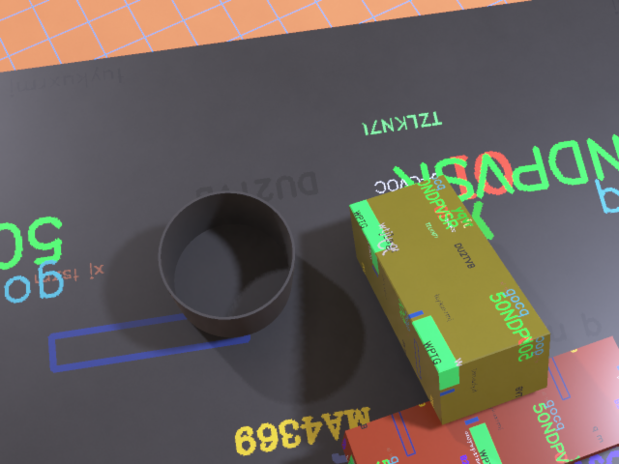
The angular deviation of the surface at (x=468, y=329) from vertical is 65 deg.
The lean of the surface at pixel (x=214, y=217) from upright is 3 deg.
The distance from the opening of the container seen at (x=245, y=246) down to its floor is 37 mm.
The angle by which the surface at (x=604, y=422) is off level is 0 deg.
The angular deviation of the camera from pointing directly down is 21 deg.
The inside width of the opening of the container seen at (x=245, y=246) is 63 mm.
